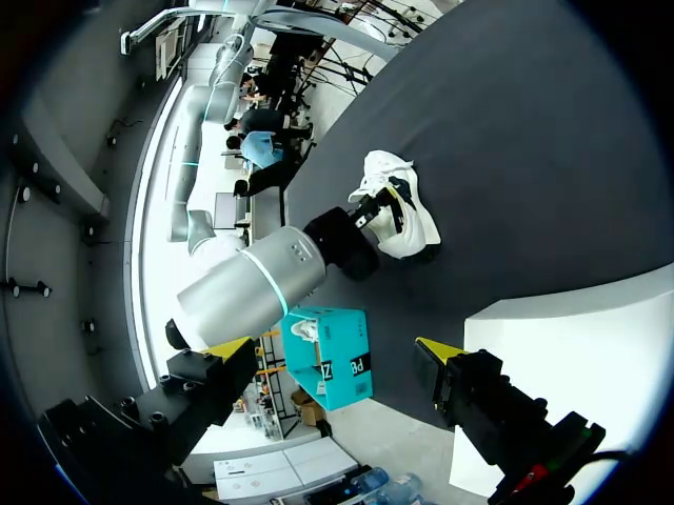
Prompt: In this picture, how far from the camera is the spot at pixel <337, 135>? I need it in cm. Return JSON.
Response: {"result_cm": 72.1}

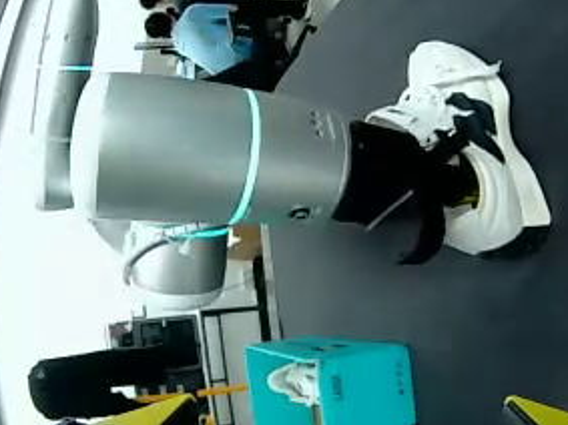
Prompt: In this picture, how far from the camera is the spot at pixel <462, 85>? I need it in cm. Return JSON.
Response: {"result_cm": 41.8}

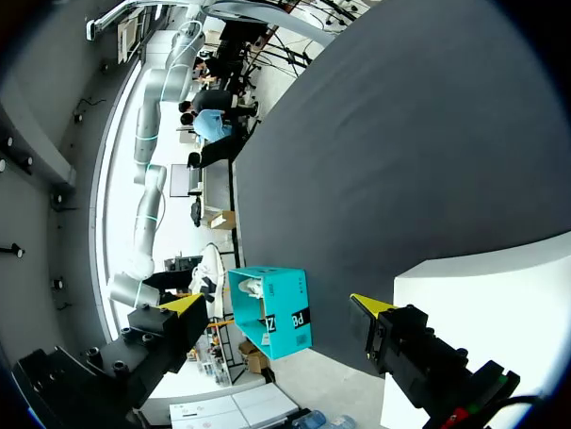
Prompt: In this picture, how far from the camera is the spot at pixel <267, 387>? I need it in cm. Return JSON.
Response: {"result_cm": 238.8}

